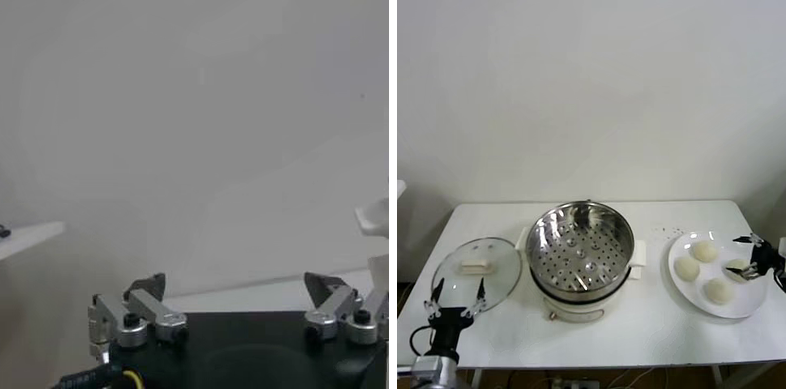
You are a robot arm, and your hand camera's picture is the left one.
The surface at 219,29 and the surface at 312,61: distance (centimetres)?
17.9 cm
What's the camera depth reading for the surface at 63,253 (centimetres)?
76.6 cm
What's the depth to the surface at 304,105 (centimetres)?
62.6 cm
